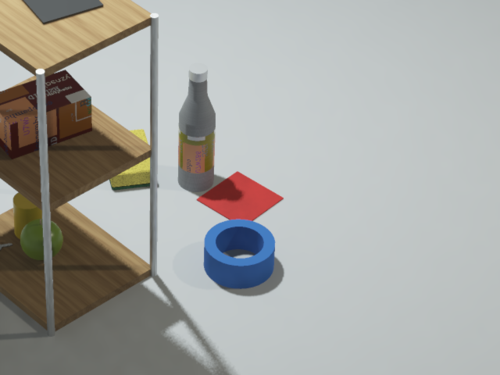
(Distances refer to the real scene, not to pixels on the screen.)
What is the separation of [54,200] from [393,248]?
0.613 meters

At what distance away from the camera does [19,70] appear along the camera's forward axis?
11.308 feet

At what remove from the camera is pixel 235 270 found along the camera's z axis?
2998 mm

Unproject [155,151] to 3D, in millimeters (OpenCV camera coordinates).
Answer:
(-141, -53, 2879)

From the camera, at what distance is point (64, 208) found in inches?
123.42

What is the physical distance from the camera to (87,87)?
3.416 m

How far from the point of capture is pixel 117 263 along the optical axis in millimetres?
3037

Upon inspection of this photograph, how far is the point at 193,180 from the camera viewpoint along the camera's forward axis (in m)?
3.186

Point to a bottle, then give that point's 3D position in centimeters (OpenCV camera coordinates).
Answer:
(197, 133), at (-8.5, -8.6, 312.4)

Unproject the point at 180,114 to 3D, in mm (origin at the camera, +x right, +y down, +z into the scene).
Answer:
(-113, -118, 3129)

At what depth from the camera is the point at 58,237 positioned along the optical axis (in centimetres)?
301.3

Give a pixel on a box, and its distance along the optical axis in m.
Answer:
(60, 114), 2.851 m

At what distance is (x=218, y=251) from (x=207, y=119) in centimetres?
23.3

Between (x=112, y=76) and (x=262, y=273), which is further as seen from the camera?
(x=112, y=76)

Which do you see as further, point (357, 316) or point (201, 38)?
point (201, 38)

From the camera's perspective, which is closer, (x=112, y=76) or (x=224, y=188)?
(x=224, y=188)

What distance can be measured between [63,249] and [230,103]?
0.490 metres

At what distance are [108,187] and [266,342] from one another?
1.451 ft

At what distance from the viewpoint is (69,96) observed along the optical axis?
9.394ft
